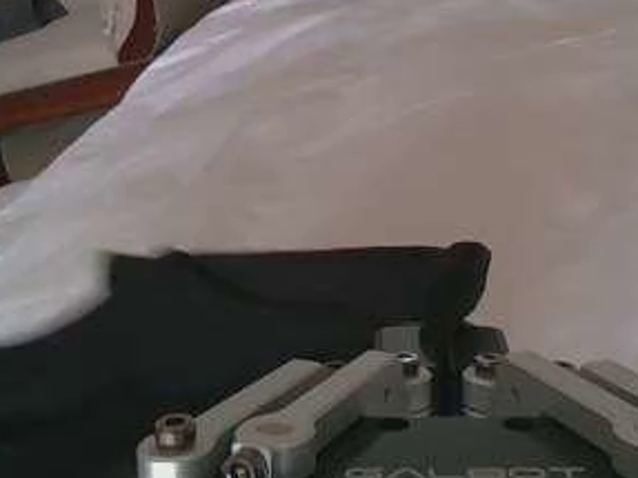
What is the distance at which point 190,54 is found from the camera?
126.9cm

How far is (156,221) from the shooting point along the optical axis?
0.772 meters

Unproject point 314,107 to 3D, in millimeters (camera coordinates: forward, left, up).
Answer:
(894, 4, 136)

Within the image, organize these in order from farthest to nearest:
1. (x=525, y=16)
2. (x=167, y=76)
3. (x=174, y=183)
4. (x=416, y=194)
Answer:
1. (x=167, y=76)
2. (x=525, y=16)
3. (x=174, y=183)
4. (x=416, y=194)

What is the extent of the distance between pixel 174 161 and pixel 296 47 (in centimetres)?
30.5

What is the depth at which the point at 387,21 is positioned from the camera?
42.74 inches

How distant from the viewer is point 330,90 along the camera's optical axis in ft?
3.047

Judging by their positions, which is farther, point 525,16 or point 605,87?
point 525,16

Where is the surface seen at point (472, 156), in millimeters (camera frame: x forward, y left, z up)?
(684, -122, 66)

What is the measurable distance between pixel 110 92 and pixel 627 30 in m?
0.972

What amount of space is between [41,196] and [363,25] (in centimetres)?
44.9

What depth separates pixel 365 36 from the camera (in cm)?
105.9

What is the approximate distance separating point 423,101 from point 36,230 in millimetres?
396

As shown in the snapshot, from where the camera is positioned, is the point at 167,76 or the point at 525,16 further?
the point at 167,76

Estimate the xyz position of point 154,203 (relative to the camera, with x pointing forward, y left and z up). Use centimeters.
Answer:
(80.5, 14.8, 3.4)

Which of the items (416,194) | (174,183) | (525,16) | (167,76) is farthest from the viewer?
(167,76)

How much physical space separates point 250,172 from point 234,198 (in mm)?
47

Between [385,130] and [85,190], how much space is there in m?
0.330

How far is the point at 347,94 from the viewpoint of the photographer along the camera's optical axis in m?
0.897

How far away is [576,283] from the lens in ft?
1.655

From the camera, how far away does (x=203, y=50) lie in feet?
4.108

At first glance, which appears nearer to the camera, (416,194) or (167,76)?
(416,194)

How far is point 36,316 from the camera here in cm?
69.2
